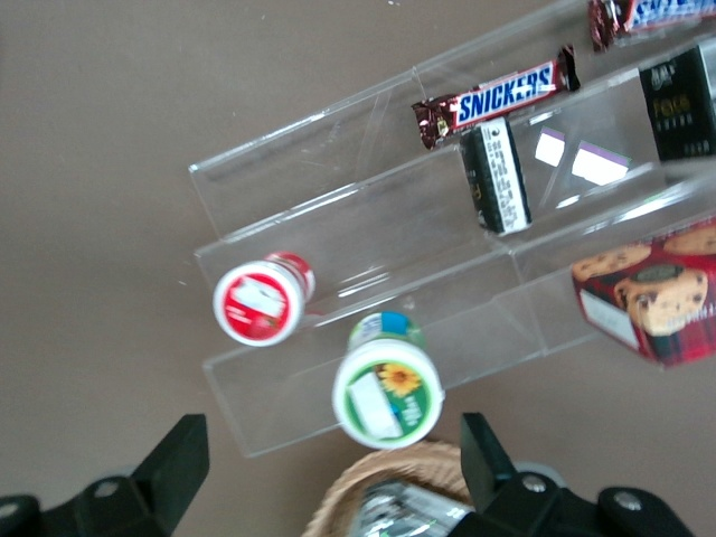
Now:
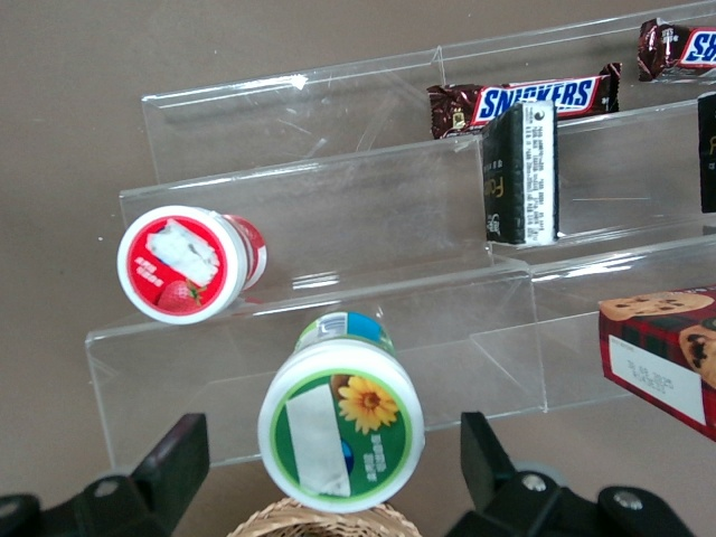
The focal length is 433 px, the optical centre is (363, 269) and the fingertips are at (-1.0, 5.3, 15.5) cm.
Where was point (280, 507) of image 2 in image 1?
[365, 461]
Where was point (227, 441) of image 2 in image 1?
[314, 418]
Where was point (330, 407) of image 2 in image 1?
[376, 385]
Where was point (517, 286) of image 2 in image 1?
[505, 266]
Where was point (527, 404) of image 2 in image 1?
[530, 351]
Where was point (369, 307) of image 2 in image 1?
[398, 302]
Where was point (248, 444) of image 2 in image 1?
[329, 418]
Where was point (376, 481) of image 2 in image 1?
[415, 425]
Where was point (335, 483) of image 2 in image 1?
[389, 431]
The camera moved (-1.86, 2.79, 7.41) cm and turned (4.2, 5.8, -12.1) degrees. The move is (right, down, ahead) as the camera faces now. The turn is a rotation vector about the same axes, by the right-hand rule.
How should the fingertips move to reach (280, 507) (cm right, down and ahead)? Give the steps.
In image 1: (365, 461)
Lens distortion: small, but the shift is too small to rely on once the turn is undone
Estimated depth: about 35.4 cm
Right of the camera: about -6.9 cm
Down from the camera: about 19.7 cm
From the fingertips = (right, down, depth) - fingertips = (-6.9, 19.7, 35.4) - (-1.0, 5.3, 15.5) = (-5.9, 14.4, 19.9) cm
If I closed now, would that point be between the fingertips? no
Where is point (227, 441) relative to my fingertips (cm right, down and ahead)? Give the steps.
In image 1: (314, 418)
Lens distortion: small
Corrected for the turn = (314, 418) rotated by (-4.2, -5.8, 12.1) degrees = (232, 439)
Shift in x = 232 - 227 = 5 px, too small to triangulate
Estimated depth: about 22.5 cm
Right of the camera = (x - centre x) * depth / focal length = (227 - 363) * 22.5 / 433 = -7.1 cm
Down from the camera = (y - centre y) * depth / focal length = (441 - 269) * 22.5 / 433 = 8.9 cm
From the fingertips = (right, down, depth) - fingertips = (-7.1, 8.9, 22.5) - (-1.0, 5.3, 15.5) = (-6.1, 3.6, 7.0) cm
If I closed now, would that point be between the fingertips? no
